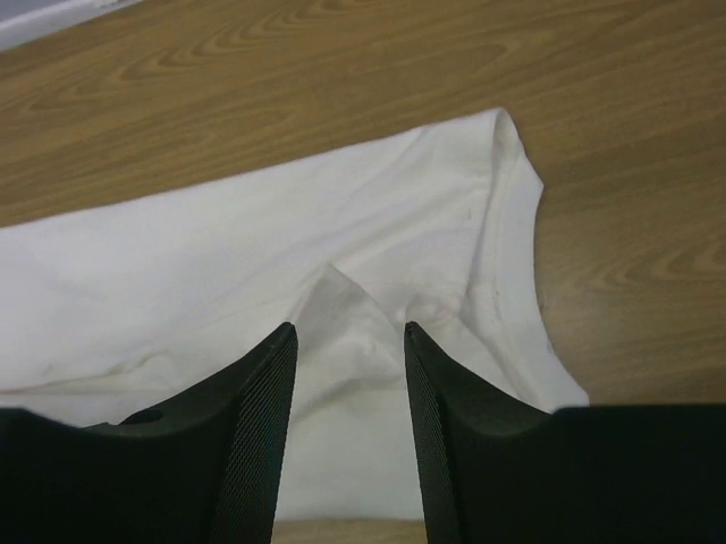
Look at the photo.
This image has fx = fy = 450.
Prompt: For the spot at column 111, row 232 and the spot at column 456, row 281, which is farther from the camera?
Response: spot at column 111, row 232

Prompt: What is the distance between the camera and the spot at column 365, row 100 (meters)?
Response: 0.306

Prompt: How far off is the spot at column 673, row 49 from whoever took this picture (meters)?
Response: 0.266

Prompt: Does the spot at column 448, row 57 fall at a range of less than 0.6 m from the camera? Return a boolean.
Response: True

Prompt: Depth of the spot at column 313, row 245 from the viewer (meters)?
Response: 0.293

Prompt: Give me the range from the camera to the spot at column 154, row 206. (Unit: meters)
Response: 0.323

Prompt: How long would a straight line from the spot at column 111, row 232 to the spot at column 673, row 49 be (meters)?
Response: 0.393

